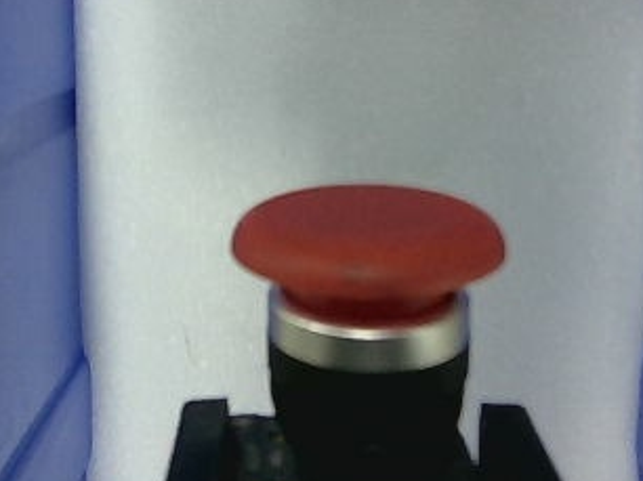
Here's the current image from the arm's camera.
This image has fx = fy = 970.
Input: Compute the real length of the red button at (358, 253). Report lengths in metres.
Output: Best guess, 0.039 metres.
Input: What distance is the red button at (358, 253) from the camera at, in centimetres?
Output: 13.4 centimetres.
